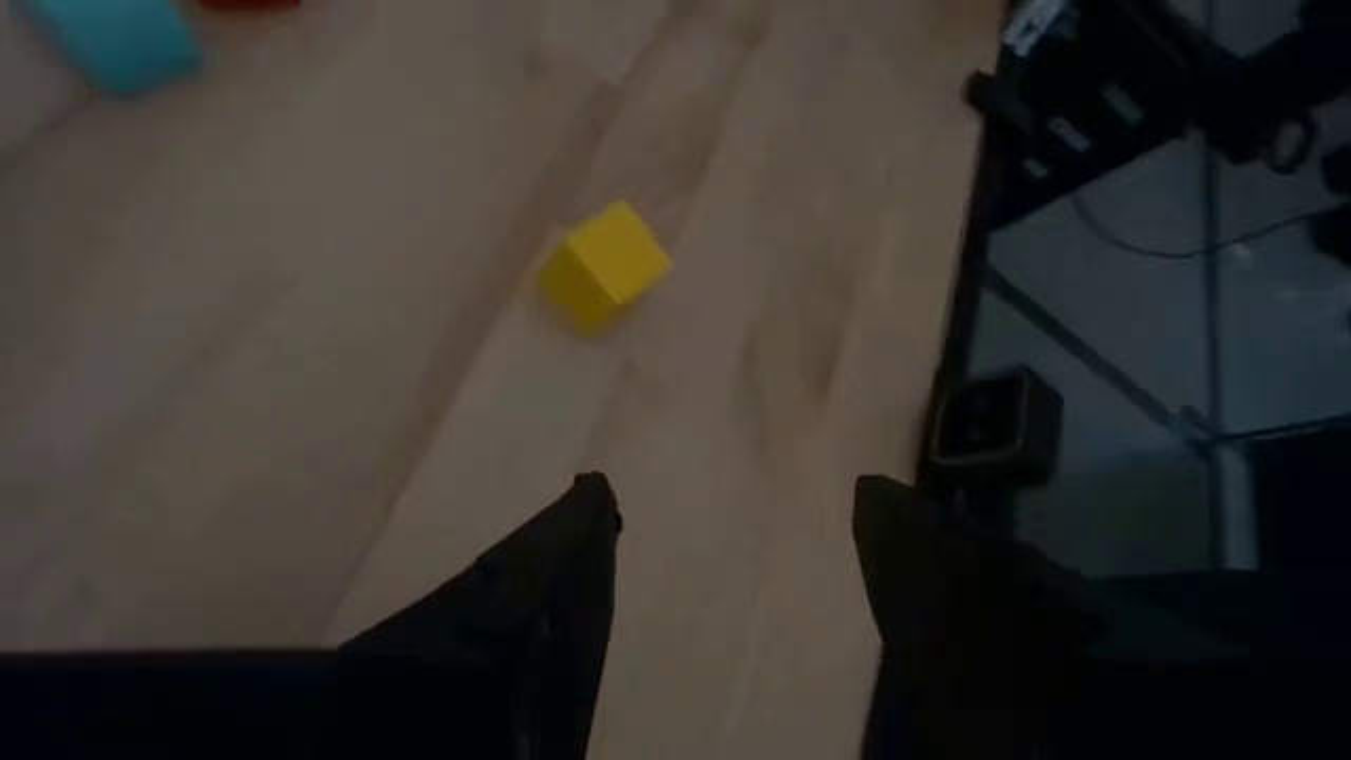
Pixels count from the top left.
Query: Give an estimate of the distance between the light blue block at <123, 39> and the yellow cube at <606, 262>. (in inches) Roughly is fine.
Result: 6 inches
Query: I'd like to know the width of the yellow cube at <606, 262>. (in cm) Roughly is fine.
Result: 4 centimetres
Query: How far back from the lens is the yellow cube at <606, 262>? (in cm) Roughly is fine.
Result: 24 centimetres
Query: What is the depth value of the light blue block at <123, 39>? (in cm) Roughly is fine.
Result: 20 centimetres
